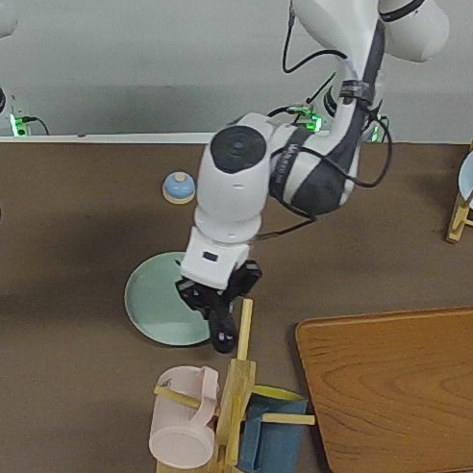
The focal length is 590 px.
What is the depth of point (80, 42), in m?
1.747
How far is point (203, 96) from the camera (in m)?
1.933
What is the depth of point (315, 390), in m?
0.920
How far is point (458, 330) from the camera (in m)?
0.993
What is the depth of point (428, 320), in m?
0.999
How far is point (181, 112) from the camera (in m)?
1.972
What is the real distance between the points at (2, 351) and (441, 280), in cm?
77.2
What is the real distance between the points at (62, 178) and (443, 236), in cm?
74.1
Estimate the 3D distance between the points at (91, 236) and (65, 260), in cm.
7.1
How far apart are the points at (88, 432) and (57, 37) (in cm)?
125.0
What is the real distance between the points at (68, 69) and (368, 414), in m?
1.374
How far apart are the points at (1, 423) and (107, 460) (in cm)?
17.2
